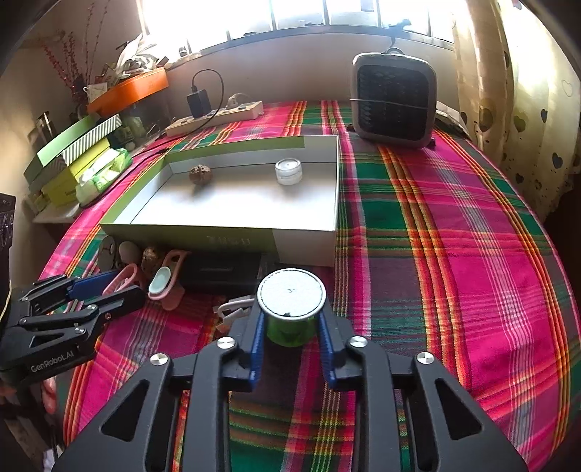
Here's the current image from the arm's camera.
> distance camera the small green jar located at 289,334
0.106 m
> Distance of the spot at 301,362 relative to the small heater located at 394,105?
0.292 m
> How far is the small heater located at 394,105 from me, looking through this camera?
0.220 m
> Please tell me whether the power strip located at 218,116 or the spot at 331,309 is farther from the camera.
The power strip located at 218,116
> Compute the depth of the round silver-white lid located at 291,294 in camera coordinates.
0.107 m
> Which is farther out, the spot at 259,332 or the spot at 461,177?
The spot at 461,177
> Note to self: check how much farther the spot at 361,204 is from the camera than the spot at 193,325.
0.057 m
